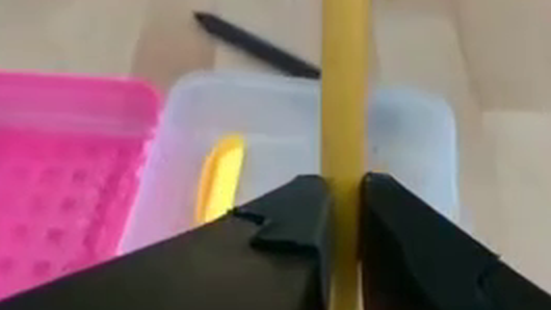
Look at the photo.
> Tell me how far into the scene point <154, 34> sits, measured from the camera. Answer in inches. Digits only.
15.9
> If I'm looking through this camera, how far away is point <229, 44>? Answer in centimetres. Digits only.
39.3
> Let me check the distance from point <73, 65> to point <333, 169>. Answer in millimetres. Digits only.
321
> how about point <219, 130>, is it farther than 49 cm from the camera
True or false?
False
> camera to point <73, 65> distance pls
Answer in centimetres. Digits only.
39.1
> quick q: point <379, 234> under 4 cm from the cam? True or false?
False
